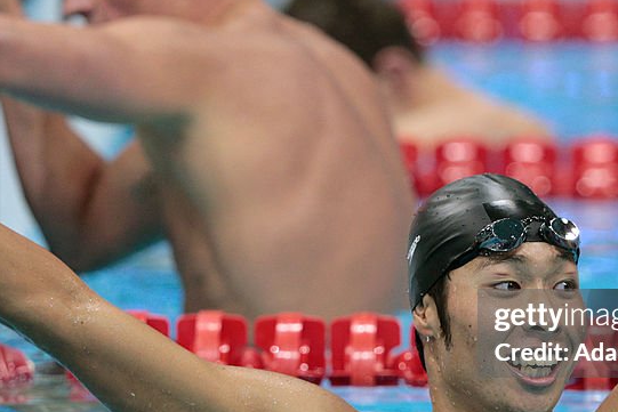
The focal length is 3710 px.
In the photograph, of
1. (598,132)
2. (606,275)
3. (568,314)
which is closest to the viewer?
(568,314)

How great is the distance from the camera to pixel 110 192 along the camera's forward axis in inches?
326

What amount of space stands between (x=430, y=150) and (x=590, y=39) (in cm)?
470

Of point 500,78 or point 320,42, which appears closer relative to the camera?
point 320,42

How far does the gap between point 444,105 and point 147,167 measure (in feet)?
11.7

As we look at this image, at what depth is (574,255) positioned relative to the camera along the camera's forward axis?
509cm

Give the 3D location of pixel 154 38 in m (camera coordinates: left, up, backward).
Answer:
(0.30, 0.33, -7.30)

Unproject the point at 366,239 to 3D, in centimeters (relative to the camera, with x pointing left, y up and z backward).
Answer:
(-12, -7, -775)

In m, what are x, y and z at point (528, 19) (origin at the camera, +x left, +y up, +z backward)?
(-0.95, 0.80, -15.99)

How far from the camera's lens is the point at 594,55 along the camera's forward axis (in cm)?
1551

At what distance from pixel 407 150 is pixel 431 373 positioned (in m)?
5.88

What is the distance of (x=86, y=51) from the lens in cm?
701

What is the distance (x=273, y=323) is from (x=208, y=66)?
0.56 meters

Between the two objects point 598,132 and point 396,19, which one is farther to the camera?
point 598,132

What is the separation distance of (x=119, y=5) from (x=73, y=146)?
1.20 ft

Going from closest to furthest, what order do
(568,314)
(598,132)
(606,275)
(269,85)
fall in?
(568,314) → (269,85) → (606,275) → (598,132)

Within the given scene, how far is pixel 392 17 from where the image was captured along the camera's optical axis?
436 inches

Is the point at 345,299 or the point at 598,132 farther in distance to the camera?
the point at 598,132

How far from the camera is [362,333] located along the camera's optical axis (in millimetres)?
7210

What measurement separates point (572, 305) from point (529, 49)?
35.6 feet

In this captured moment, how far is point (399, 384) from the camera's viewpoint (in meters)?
7.22

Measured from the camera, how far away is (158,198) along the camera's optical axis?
8053 millimetres

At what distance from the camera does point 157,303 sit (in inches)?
366
